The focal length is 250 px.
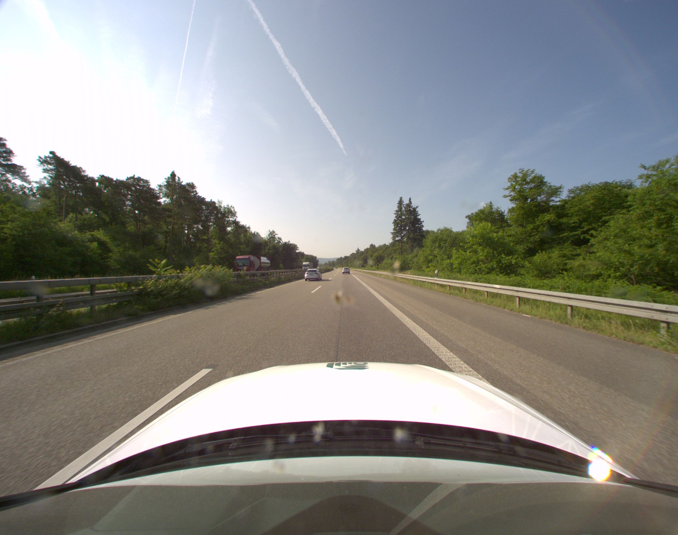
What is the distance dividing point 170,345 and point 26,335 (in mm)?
3227

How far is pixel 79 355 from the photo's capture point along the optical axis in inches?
186

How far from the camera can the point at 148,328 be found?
701 cm

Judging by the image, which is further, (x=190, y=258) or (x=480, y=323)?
(x=190, y=258)

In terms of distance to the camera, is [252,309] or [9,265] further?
[9,265]

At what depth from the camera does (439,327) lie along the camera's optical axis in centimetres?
641

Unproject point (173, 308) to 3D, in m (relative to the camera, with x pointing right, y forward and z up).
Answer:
(-6.60, 9.85, -1.65)

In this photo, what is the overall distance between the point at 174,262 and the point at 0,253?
30.3m

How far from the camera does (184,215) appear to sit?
50.4 meters

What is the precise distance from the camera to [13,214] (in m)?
30.1

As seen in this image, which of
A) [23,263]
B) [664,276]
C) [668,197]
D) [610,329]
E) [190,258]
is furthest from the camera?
[190,258]

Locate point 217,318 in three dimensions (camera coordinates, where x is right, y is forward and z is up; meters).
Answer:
(-4.07, 8.17, -1.65)

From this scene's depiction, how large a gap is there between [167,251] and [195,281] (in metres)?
58.4

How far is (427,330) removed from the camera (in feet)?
20.1

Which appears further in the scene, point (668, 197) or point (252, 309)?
point (668, 197)

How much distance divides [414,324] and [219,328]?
5.20m

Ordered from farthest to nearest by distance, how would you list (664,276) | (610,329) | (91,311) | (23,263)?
1. (23,263)
2. (664,276)
3. (91,311)
4. (610,329)

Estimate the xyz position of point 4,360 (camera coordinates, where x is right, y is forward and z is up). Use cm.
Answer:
(-610, 456, -168)

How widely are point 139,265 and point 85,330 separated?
142ft

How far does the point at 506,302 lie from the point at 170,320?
37.6 ft

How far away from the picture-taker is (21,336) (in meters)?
5.41

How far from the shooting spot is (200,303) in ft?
37.8

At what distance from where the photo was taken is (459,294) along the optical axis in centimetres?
1285
